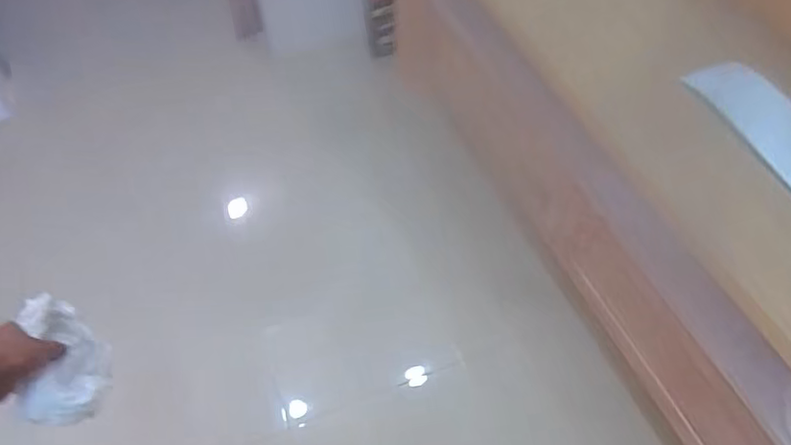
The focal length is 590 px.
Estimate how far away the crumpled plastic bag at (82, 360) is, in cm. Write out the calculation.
Edge pixels: (48, 293), (48, 425)
Real span ~ 16.4 cm
Apparent span = 425 - 293 = 132 px
Distance from the camera = focal length * real span / apparent span = 590 * 16.4 / 132 = 73.3 cm
